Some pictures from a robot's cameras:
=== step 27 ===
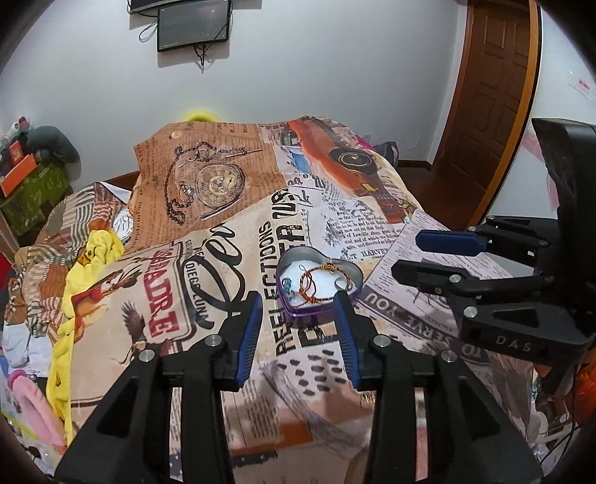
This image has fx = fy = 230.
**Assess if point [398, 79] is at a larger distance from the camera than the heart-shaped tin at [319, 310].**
Yes

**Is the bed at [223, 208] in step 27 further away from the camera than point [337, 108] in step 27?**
No

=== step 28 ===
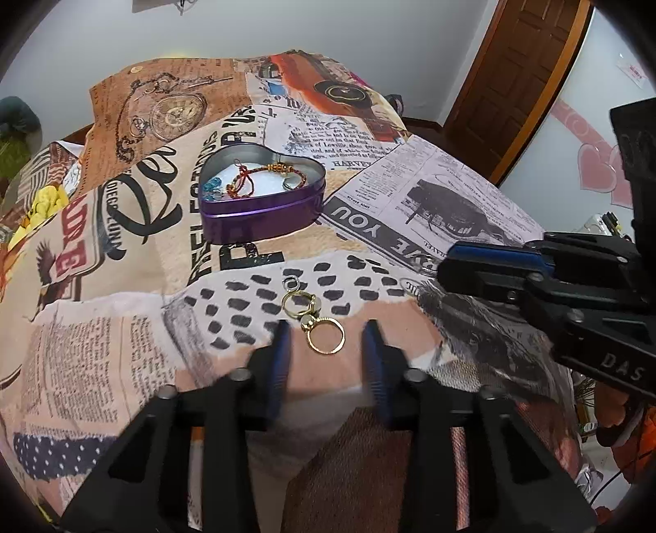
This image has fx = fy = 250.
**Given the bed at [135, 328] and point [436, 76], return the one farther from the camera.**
Point [436, 76]

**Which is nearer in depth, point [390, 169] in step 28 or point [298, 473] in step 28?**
Point [298, 473] in step 28

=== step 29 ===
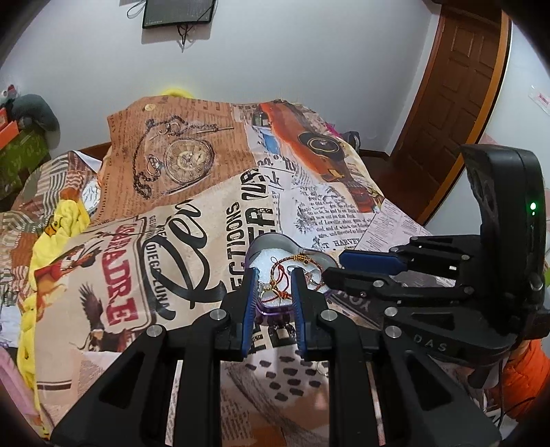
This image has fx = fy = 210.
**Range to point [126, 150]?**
~41.9 centimetres

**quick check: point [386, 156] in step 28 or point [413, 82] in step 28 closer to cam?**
Point [386, 156] in step 28

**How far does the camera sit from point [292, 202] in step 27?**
~40.1 centimetres

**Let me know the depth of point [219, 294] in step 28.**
~13.6 centimetres

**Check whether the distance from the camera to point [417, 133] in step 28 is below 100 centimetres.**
No

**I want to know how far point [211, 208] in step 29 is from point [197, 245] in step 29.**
~7.3 centimetres

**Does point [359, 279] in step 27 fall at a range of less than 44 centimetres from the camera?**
Yes

